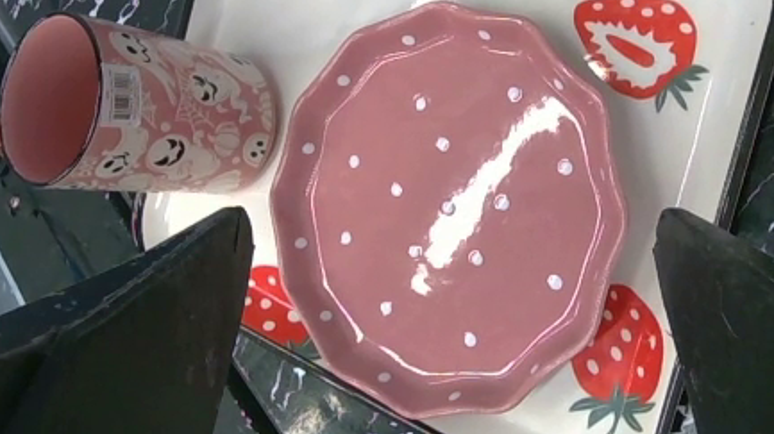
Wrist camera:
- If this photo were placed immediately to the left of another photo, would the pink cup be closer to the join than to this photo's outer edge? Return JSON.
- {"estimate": "no"}
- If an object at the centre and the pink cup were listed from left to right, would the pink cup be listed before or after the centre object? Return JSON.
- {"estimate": "before"}
